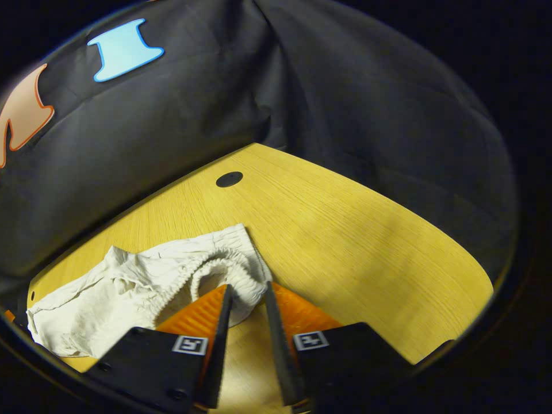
Input: The elastic waistband near (219, 267) is less than 10 inches from camera, true?
Output: yes
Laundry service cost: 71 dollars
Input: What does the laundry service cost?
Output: 71 dollars
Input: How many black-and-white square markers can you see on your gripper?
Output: There are two square markers, one on each side of the gripper.
Input: What distance is there between point (246, 338) and point (341, 222)? A rough figure will do. Reply in plain English.
Output: Approximately 7 inches.
Input: which of point (338, 237) and point (282, 275) does the camera see from farther away
Reply in plain English.
Output: Point (338, 237) is further away.
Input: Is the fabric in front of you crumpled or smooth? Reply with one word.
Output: Crumpled
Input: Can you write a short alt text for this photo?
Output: A gripper with two fingers reaches toward a rumpled white cloth on a wooden table.
Input: What depth would a depth sensor at the camera report for point (246, 338)? A rough figure will do. Reply in plain English.
Output: Approximately 5 inches.
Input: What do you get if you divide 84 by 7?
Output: It's 12
